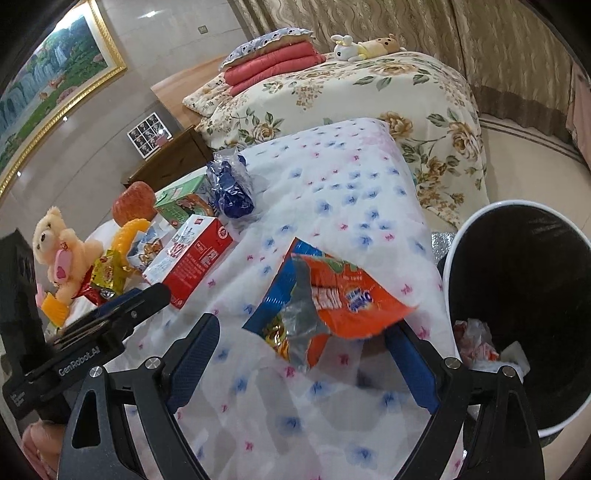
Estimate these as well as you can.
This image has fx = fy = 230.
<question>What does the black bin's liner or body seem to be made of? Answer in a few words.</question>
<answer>Black plastic</answer>
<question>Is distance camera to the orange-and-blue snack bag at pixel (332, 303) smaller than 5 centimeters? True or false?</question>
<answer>False.</answer>
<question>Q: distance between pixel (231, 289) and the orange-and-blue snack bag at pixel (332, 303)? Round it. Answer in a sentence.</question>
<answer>The real-world distance between pixel (231, 289) and the orange-and-blue snack bag at pixel (332, 303) is approximately 10 centimeters.</answer>
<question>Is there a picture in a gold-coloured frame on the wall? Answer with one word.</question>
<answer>Yes</answer>
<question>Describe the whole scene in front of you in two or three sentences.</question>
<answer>You are in a bedroom, facing a table covered with a white cloth patterned in blue and pink, with a crumpled snack wrapper on it and a group of small boxes, packages and a teddy bear to the left. A black bin with some rubbish inside stands to the right. Behind the table is a bed with a floral cover, folded pink bedding and a plush toy, with curtains in the background.</answer>
